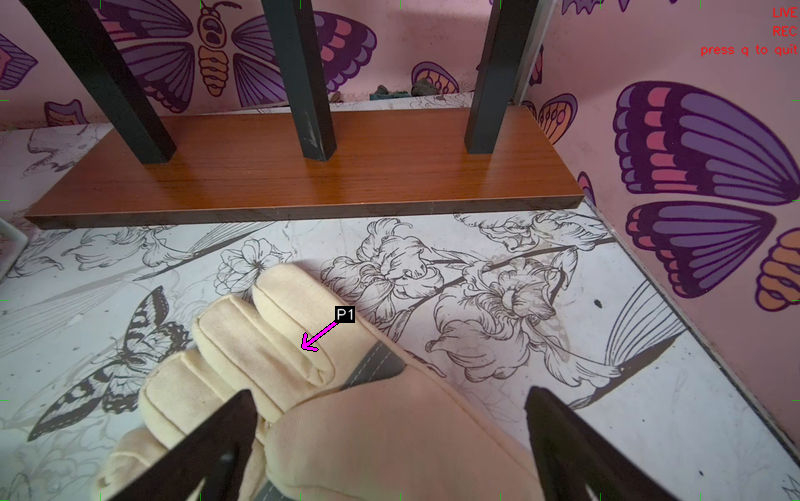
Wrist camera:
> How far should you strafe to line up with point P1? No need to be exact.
left 54 millimeters
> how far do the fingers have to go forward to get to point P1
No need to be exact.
60 millimeters
